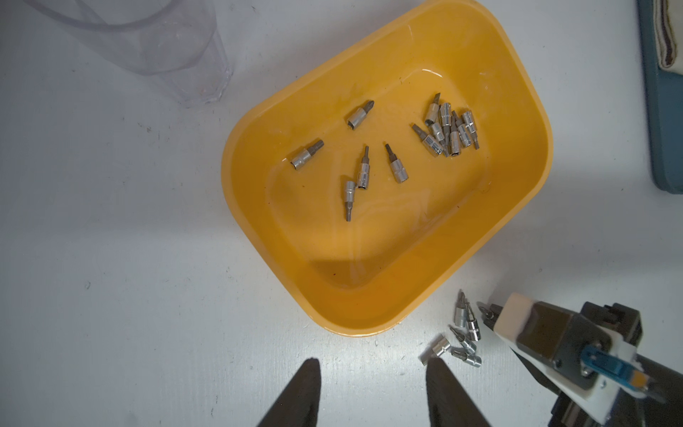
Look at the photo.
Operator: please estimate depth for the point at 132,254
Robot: Looking through the camera, the point at 132,254 is about 19.2 cm away.
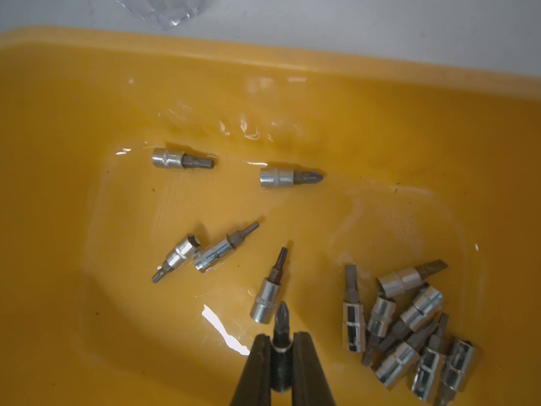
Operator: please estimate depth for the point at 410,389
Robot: Looking through the camera, the point at 410,389 is about 11.5 cm away.
